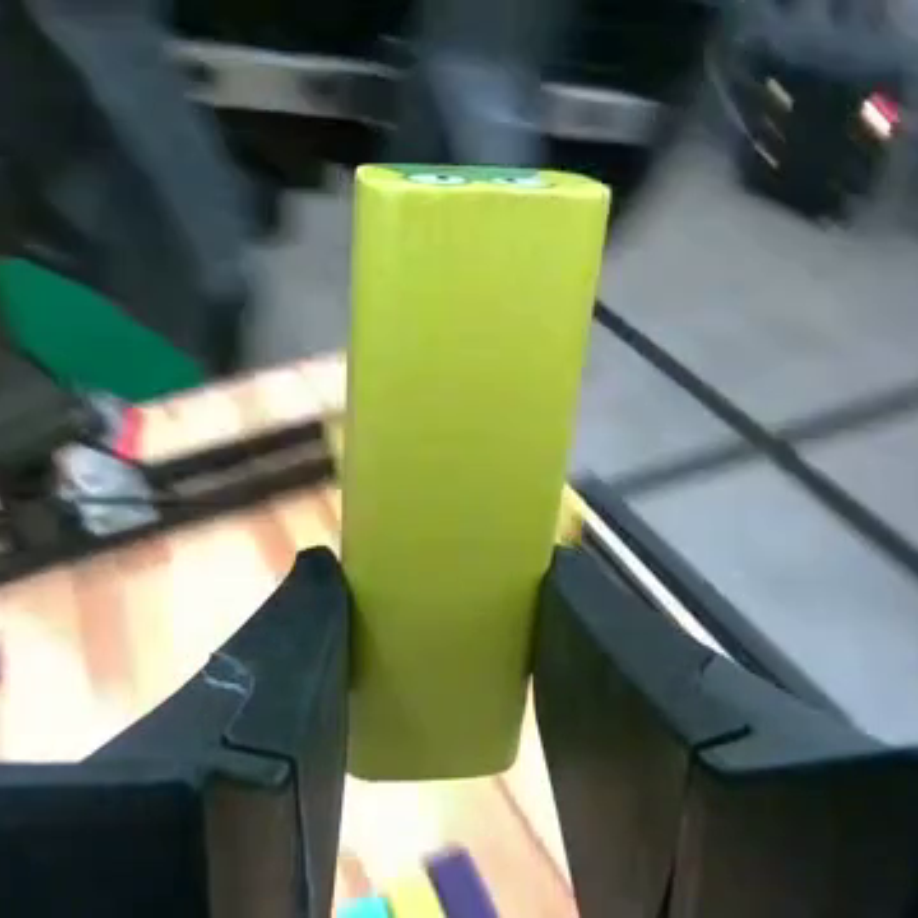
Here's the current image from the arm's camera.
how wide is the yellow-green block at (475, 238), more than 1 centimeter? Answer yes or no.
Yes

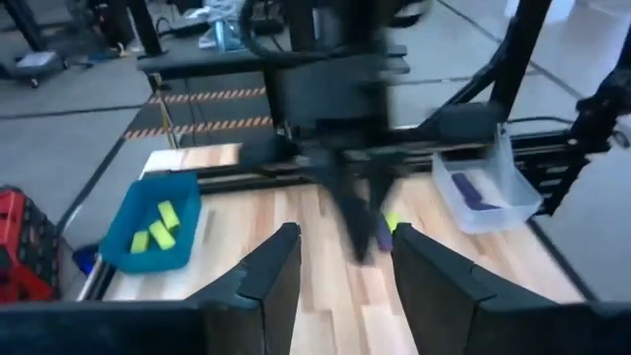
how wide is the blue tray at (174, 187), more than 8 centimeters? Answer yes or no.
Yes

